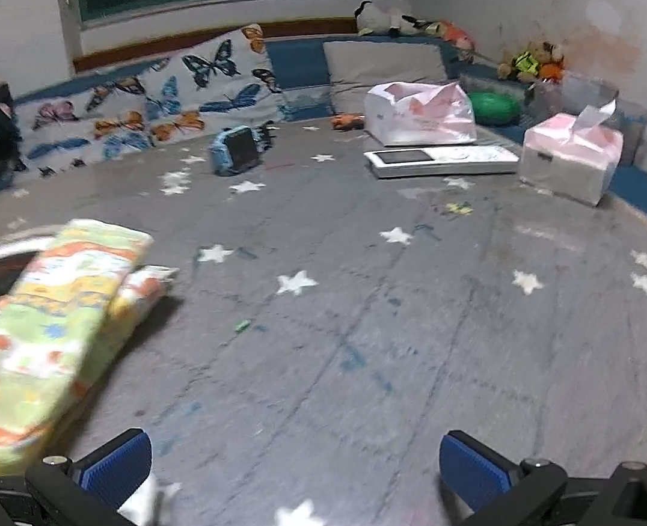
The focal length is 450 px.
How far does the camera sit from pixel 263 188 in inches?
15.80

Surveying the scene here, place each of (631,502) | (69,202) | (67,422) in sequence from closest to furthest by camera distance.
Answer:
1. (631,502)
2. (67,422)
3. (69,202)

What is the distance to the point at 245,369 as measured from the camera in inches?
8.21

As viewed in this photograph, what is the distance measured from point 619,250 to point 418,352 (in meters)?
0.218

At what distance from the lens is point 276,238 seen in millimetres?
318

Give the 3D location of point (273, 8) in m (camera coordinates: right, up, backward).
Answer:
(-0.268, 1.528, -2.346)

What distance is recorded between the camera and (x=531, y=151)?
0.395 meters

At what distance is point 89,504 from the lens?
0.206 feet

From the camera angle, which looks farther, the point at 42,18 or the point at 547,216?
the point at 42,18

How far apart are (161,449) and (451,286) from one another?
18.5 centimetres

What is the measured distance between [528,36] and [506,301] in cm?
216.2

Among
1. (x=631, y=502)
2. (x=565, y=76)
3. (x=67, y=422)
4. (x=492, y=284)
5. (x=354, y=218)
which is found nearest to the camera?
(x=631, y=502)

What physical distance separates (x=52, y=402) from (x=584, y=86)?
1806 millimetres

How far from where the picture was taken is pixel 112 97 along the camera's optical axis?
164.1 centimetres

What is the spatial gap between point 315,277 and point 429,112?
1.005 feet

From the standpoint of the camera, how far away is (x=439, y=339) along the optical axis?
0.730 feet

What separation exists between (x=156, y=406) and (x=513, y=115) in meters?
1.953

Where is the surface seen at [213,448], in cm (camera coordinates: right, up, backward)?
(-4.5, -7.6, -16.9)

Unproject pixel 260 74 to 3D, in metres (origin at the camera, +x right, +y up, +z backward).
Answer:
(-0.262, 0.832, -1.822)

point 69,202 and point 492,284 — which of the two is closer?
point 492,284

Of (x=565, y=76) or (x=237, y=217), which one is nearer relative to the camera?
(x=237, y=217)

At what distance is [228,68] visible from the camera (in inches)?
69.98

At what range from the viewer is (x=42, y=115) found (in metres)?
1.565
